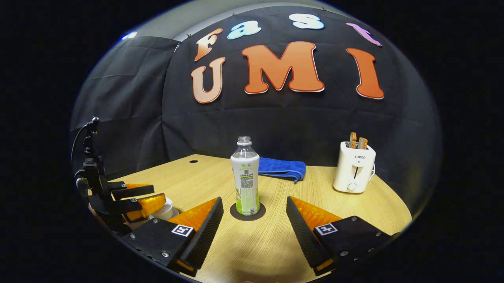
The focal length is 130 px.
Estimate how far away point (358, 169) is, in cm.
26.9
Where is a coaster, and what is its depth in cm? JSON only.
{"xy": [245, 218], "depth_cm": 26.0}
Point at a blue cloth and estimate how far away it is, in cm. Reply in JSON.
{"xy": [273, 167], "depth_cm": 50.3}
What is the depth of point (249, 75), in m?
0.51
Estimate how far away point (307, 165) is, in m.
0.55
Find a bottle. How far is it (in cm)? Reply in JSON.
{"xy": [245, 156], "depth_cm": 23.3}
